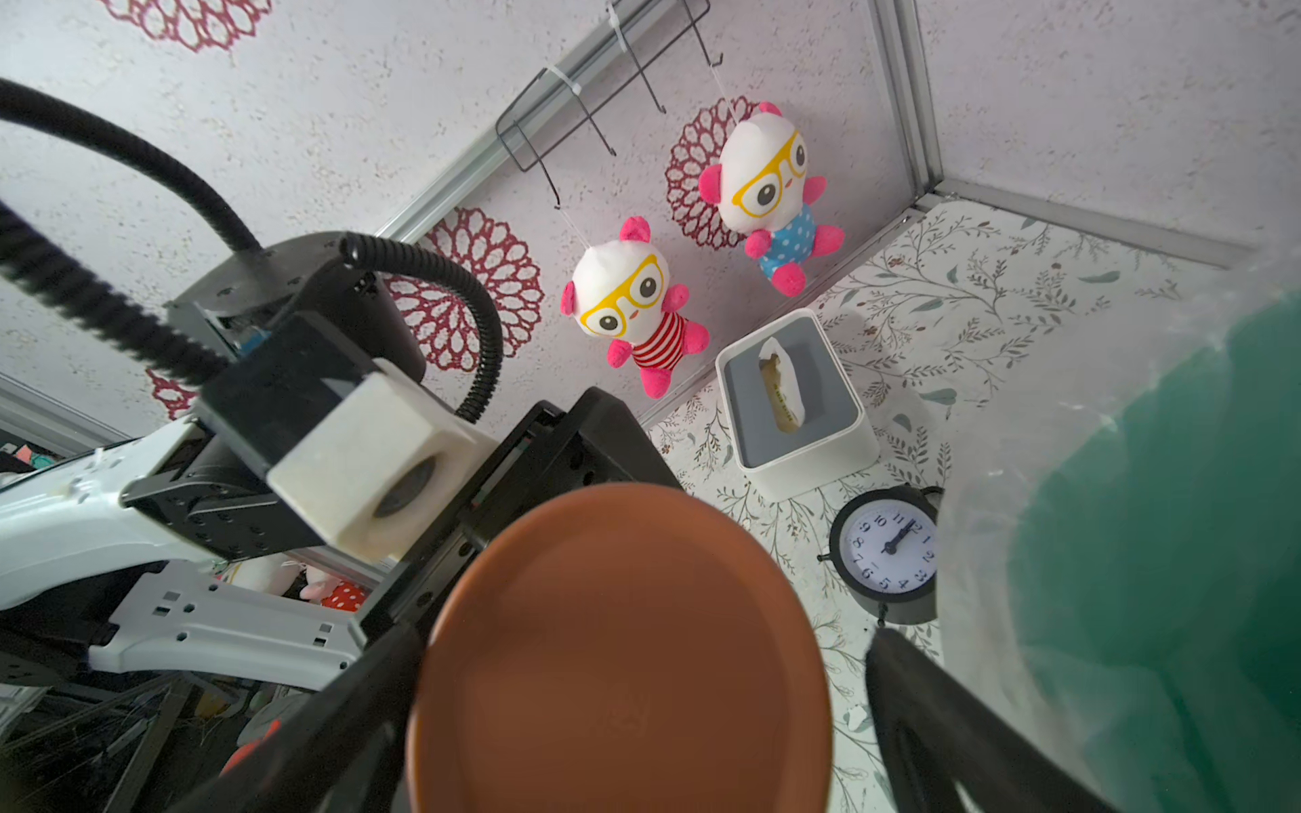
<question>Which direction must the clock be moved, horizontally, to be centred in the photograph?</question>
<answer>left</answer>
<question>width of the tissue box at [788, 464] less than 4 inches?</question>
<answer>no</answer>
